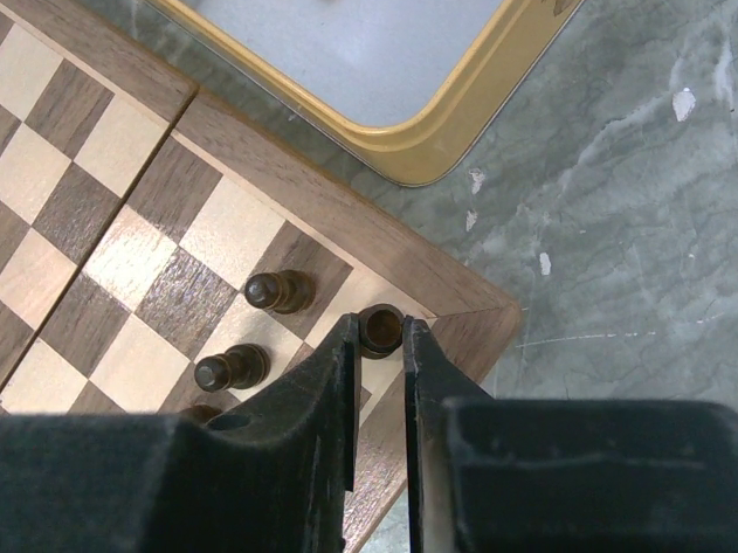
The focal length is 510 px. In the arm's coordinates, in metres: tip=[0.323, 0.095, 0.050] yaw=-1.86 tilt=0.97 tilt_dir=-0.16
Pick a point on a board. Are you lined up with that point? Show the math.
Board: at (41, 113)
Going straight down, the gripper lands at: (387, 333)
Gap right in the picture ~ -0.145 m
Gap up in the picture ~ 0.084 m
Picture right, in the arm's axes = (cos(yaw), sin(yaw)) = (cos(-1.86), sin(-1.86)) = (-0.285, -0.958)
Picture up, in the arm's axes = (-sin(yaw), cos(yaw)) = (0.958, -0.285)
Move = gap right * picture right + gap up * picture up = -0.145 * (-0.285, -0.958) + 0.084 * (0.958, -0.285) = (0.122, 0.115) m
Target = tip + move = (0.323, 0.095) + (0.122, 0.115) = (0.445, 0.210) m
Length of the move = sqrt(0.122**2 + 0.115**2) = 0.168 m
Lined up (within 0.02 m)? 0.168 >= 0.02, so no
